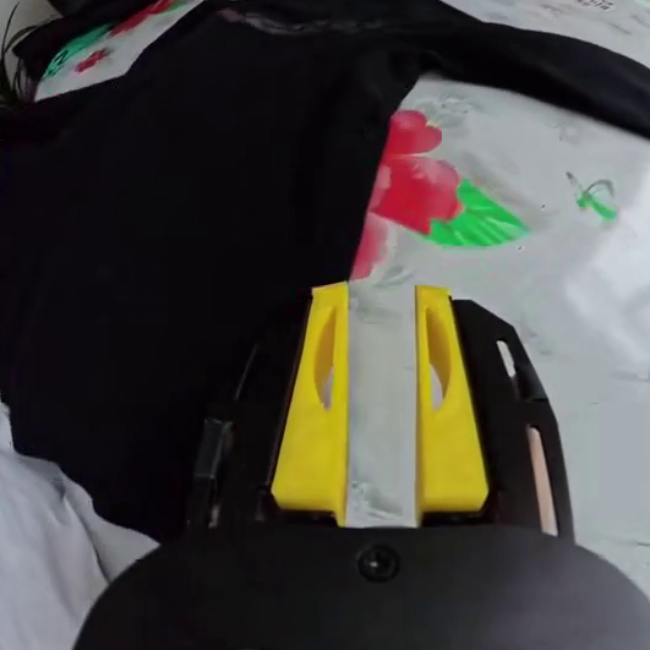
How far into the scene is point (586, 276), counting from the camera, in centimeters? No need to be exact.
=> In this image, the depth of point (586, 276) is roughly 19 centimeters.
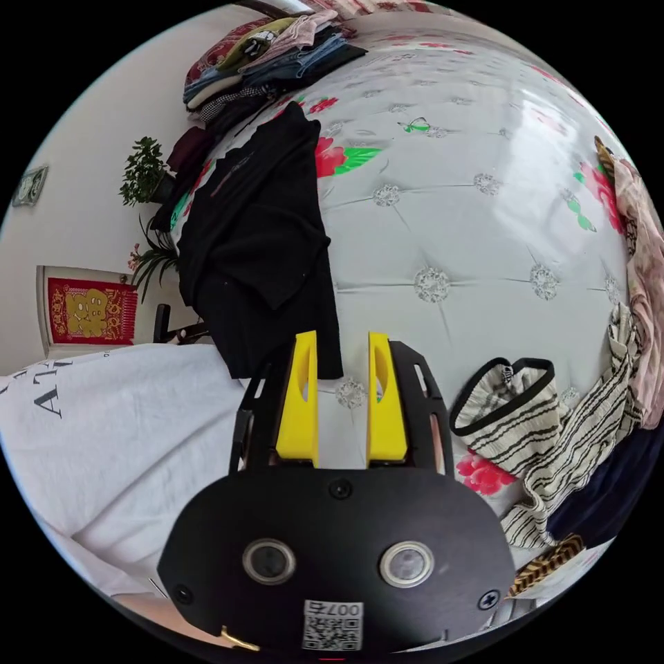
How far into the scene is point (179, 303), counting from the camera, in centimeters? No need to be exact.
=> In this image, the depth of point (179, 303) is roughly 158 centimeters.
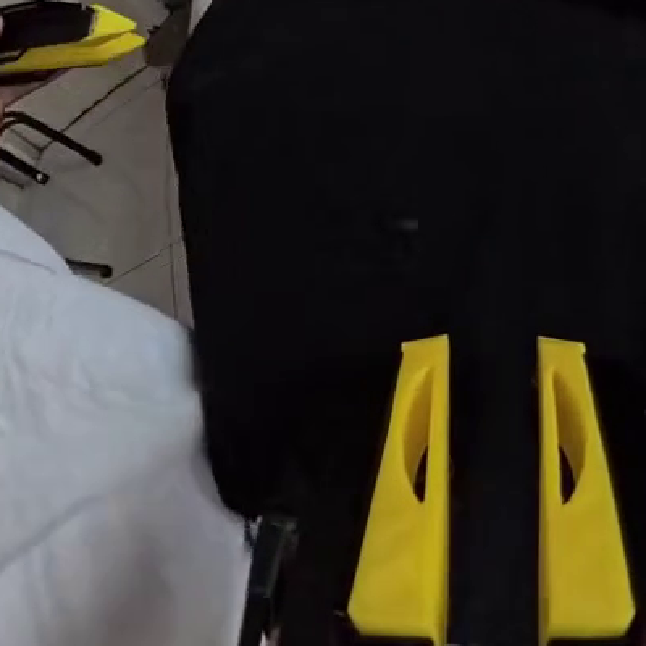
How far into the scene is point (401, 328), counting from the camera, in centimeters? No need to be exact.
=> In this image, the depth of point (401, 328) is roughly 21 centimeters.
